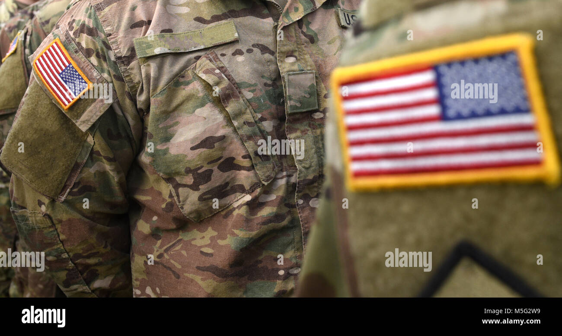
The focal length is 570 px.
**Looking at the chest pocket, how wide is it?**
0.146 m

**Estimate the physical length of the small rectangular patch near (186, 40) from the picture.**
0.123 m

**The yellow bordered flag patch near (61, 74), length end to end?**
0.076 m

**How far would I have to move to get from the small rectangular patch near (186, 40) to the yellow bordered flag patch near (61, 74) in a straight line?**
0.163 m

